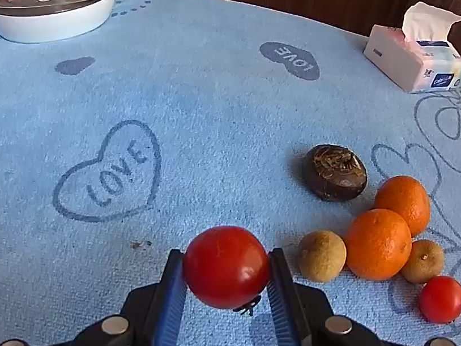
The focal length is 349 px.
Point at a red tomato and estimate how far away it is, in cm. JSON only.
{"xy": [226, 268], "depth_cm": 10.7}
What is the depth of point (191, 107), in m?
0.251
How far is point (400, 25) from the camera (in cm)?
111.6
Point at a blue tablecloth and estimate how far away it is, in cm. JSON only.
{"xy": [60, 147], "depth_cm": 19.8}
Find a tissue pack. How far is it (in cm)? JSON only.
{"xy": [414, 57], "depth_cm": 34.0}
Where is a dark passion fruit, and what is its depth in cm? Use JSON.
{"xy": [335, 172], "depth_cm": 20.5}
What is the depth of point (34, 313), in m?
0.127
